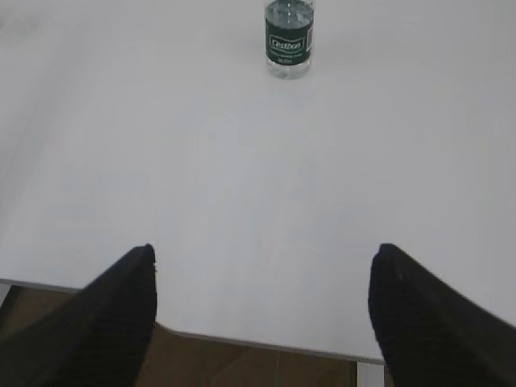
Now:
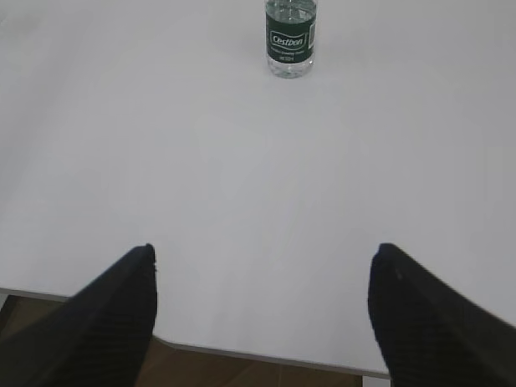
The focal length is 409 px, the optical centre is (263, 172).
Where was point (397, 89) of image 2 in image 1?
[391, 91]
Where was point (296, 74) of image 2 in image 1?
[294, 75]
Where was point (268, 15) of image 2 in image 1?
[268, 20]
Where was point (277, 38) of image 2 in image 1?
[276, 41]
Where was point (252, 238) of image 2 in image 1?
[251, 234]
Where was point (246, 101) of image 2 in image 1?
[246, 101]
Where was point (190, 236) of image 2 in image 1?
[192, 232]
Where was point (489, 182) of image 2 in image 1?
[475, 183]
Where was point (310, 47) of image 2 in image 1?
[308, 49]
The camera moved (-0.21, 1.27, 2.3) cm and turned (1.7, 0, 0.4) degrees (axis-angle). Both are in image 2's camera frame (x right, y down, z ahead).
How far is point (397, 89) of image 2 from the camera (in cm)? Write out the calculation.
Same point in image 1: (391, 91)
Lens distortion: small
With the camera's turn undone = (391, 91) rotated by (-1.7, 0, -0.4) degrees = (390, 103)
Disparity in y = 103 - 89 = 14 px
Pixels from centre = 103 - 172 = -69 px
Depth = (focal length * move down - pixels from centre * move ahead) / disparity = (409 * 1.27 - (-69) * 2.3) / 14 = (519.43 - (-158.7)) / 14 = 678.13 / 14 = 48.4 cm
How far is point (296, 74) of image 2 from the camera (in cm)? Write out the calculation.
Same point in image 1: (294, 75)
Lens distortion: small
With the camera's turn undone = (294, 75) rotated by (-1.7, 0, -0.4) degrees = (293, 88)
Disparity in y = 88 - 74 = 14 px
Pixels from centre = 88 - 172 = -84 px
Depth = (focal length * move down - pixels from centre * move ahead) / disparity = (409 * 1.27 - (-84) * 2.3) / 14 = (519.43 - (-193.2)) / 14 = 712.63 / 14 = 50.9 cm
